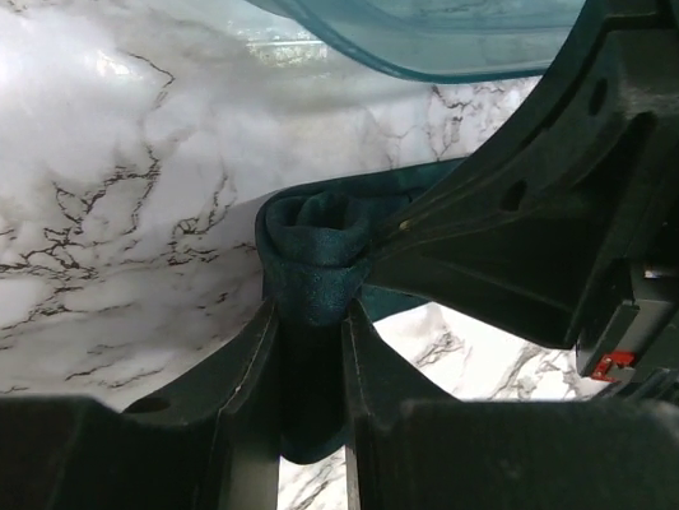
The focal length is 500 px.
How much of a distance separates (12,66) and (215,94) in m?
0.057

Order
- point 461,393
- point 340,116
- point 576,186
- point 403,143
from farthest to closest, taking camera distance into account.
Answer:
point 461,393 → point 403,143 → point 340,116 → point 576,186

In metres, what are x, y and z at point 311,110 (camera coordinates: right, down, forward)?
(-0.011, -0.054, 0.186)

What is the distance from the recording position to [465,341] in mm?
278

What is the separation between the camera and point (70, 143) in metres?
0.139

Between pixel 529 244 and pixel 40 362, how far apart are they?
5.82 inches

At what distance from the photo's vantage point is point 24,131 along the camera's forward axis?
132mm

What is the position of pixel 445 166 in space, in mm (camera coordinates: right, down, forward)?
(50, -42, 236)

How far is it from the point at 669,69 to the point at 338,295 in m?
0.085

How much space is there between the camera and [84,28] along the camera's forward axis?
135 millimetres

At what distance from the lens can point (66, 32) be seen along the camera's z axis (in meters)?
0.133

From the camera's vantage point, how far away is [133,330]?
161 mm

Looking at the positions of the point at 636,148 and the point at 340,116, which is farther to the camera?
the point at 340,116

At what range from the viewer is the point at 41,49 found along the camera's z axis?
130mm

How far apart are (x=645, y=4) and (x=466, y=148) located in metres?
0.144

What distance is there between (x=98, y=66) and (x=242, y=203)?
6.1 centimetres

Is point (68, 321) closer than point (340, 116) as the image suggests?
Yes

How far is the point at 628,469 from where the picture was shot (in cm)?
3.2

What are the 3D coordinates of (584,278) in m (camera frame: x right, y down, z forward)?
(0.066, 0.006, 0.134)

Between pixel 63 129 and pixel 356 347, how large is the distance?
103 mm

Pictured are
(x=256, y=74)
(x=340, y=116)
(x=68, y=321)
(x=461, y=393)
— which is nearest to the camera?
(x=68, y=321)

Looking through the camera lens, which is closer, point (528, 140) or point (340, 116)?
point (528, 140)

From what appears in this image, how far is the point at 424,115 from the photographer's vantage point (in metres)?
0.223
